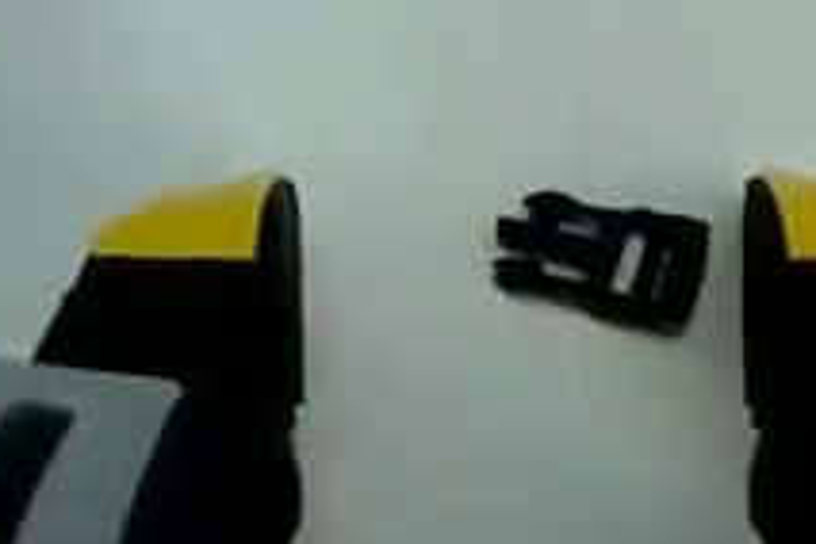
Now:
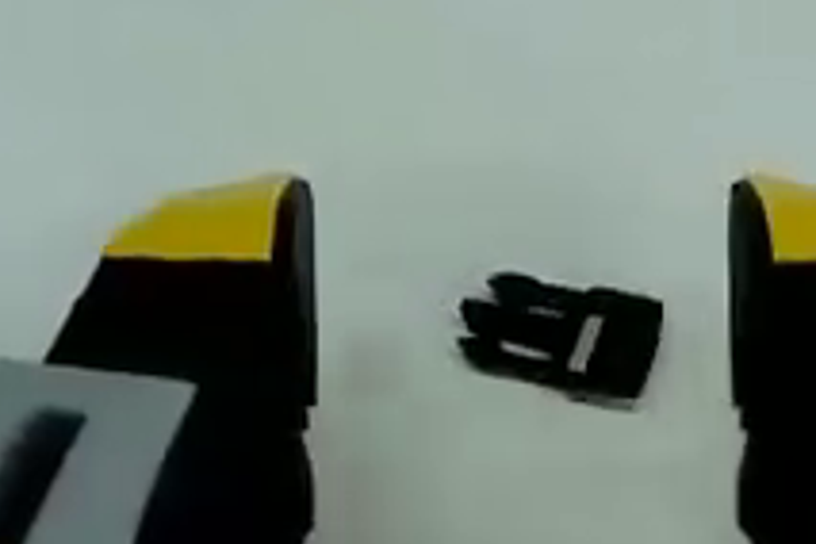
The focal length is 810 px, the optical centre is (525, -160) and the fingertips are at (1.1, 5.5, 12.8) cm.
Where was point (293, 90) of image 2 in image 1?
out of view
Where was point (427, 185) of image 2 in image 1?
[551, 113]
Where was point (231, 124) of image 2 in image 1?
[397, 18]
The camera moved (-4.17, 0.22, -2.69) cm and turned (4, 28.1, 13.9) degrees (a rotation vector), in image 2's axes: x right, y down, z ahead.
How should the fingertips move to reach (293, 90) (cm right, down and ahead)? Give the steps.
In image 1: out of view, so can't triangulate
Depth ≈ 18.4 cm
Right of the camera ≈ -5.6 cm
Down from the camera ≈ 6.0 cm
Offset = (right, down, depth) − fingertips = (-5.6, 6.0, 18.4) − (1.1, 5.5, 12.8) = (-6.7, 0.5, 5.6) cm
Between the fingers? no
